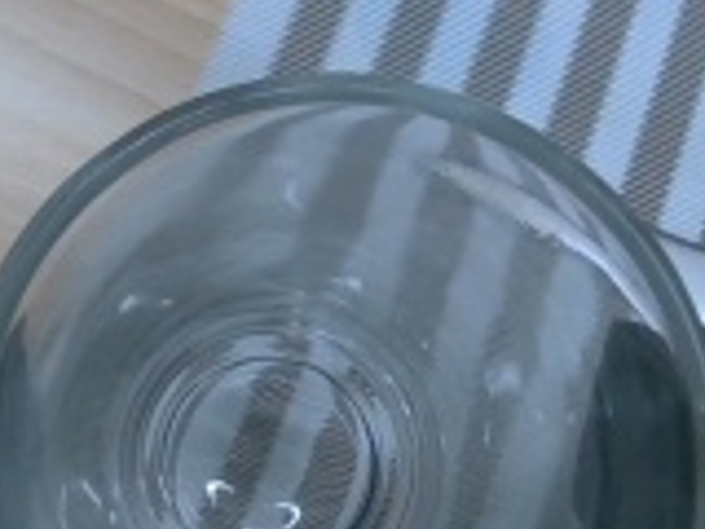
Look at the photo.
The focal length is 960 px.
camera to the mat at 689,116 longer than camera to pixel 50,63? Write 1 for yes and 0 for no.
1
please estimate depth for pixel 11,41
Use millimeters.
Roughly 222 mm.
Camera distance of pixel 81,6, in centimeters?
Approximately 23 cm.
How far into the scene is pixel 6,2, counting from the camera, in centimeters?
Estimated at 22 cm.
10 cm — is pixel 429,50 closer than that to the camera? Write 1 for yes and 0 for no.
0
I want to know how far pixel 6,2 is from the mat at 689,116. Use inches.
They're about 7 in apart.
